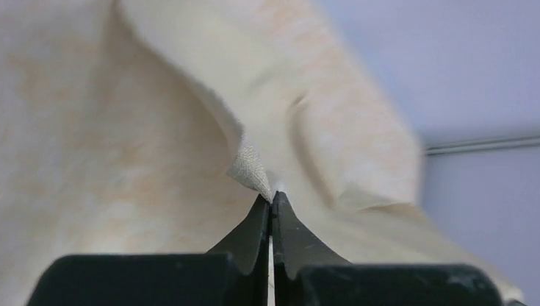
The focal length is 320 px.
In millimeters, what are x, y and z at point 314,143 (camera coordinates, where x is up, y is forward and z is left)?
(19, 603, -85)

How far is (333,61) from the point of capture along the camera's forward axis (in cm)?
68.1

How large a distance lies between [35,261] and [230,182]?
23.8cm

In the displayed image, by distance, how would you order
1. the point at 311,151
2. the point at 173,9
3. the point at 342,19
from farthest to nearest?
the point at 342,19
the point at 311,151
the point at 173,9

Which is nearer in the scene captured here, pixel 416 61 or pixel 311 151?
pixel 311 151

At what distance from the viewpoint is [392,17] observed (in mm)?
666

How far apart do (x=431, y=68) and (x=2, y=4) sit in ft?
2.570

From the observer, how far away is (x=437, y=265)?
0.110 ft

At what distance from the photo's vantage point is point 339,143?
0.662 m

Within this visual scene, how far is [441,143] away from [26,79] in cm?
104.5

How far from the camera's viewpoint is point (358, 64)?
0.751 metres

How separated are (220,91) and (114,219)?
0.730 feet

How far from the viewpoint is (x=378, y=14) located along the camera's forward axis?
2.191ft

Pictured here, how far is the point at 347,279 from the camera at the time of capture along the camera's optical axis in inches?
1.26

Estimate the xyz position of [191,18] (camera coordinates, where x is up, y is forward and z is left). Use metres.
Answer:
(0.187, 0.445, 0.110)

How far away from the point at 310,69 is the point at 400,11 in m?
0.229

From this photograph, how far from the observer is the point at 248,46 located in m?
0.514

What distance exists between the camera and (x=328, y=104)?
25.55 inches

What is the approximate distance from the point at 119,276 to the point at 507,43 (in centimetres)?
82.1

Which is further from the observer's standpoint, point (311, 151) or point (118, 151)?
point (311, 151)

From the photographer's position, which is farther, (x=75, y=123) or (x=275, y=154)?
(x=275, y=154)

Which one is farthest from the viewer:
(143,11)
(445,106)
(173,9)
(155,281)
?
(445,106)

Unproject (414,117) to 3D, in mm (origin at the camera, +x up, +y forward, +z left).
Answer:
(104, 927, -425)
